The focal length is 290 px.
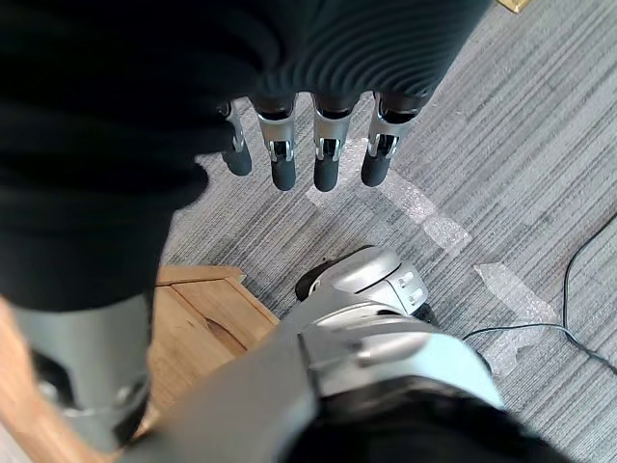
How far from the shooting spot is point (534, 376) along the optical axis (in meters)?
0.573

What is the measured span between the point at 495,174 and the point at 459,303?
279mm

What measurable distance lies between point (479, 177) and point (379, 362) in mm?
630

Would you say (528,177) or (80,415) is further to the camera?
(528,177)

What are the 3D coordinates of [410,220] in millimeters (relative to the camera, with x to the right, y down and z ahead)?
(233, -48, 622)

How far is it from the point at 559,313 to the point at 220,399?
0.724 metres

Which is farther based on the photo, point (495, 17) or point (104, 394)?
point (495, 17)

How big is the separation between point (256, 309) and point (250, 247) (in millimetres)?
167

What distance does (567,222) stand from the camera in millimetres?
583

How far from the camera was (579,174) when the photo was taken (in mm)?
585

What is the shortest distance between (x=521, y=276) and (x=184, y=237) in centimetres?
72.1

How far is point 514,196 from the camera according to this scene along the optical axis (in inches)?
23.54

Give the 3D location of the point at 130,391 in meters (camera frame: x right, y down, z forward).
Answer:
(-0.041, 0.035, 0.069)

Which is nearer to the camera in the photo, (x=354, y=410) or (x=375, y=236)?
(x=354, y=410)

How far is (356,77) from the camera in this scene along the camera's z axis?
7.4 centimetres

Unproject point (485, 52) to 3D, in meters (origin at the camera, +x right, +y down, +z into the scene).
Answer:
(0.395, -0.408, 0.619)

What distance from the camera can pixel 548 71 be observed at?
0.601 m

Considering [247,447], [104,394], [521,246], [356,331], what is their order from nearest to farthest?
[104,394]
[247,447]
[356,331]
[521,246]

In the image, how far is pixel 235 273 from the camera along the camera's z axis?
61.3 cm

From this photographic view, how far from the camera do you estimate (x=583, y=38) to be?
595 millimetres

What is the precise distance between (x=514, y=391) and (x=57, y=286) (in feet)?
2.494

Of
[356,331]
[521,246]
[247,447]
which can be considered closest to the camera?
[247,447]

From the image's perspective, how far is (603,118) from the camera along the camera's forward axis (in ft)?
1.916
